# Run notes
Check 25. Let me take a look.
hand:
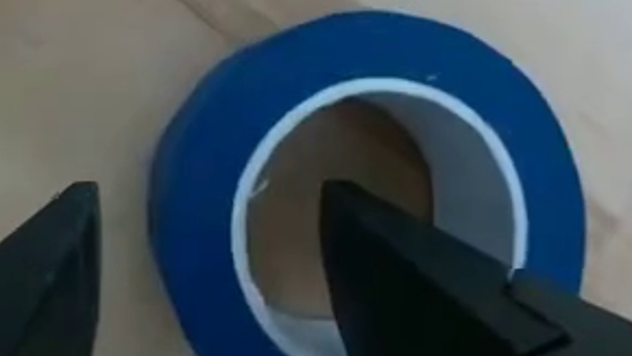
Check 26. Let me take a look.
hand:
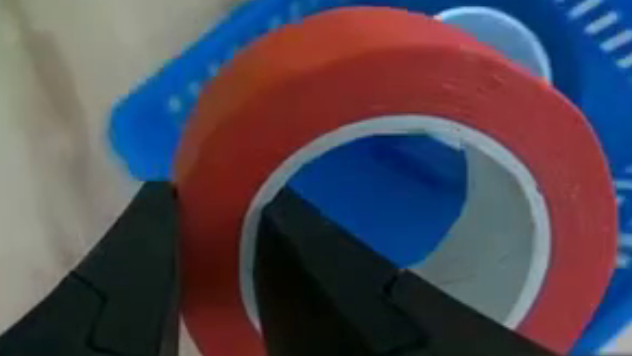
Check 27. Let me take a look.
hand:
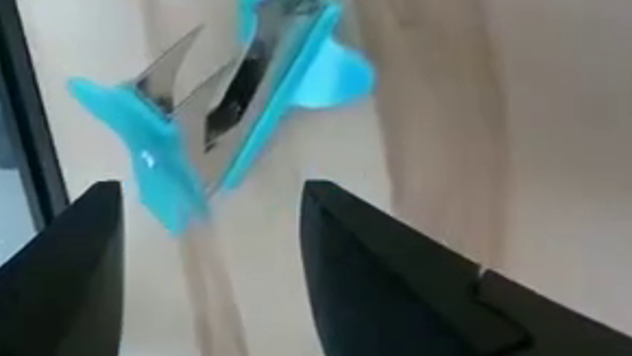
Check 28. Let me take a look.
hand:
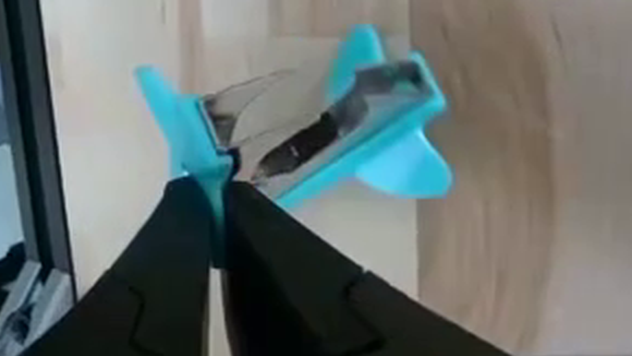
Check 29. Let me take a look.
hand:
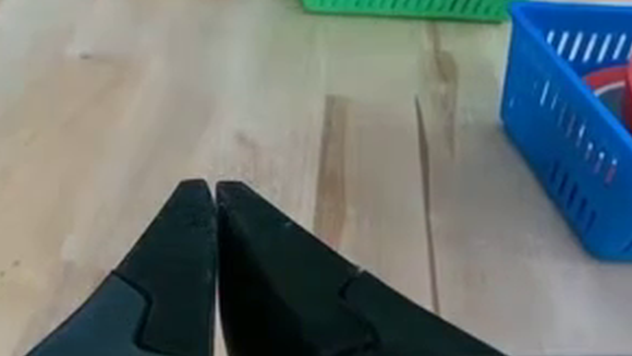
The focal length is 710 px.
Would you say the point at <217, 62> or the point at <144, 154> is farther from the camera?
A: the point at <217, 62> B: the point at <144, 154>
A: the point at <217, 62>
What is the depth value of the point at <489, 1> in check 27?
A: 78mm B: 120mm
B: 120mm
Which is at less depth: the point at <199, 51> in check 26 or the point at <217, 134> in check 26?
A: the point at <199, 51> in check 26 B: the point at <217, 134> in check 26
B: the point at <217, 134> in check 26
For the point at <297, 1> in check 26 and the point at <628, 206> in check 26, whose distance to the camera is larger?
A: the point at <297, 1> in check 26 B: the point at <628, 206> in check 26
B: the point at <628, 206> in check 26
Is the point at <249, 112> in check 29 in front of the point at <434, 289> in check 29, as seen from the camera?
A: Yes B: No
B: No
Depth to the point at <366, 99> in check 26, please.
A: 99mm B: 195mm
A: 99mm
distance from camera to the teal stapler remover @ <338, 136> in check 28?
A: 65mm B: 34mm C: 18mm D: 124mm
D: 124mm
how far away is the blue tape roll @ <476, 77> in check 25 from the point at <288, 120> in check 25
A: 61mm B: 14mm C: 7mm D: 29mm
D: 29mm
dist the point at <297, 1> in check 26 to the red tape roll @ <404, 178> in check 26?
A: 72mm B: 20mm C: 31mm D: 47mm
A: 72mm
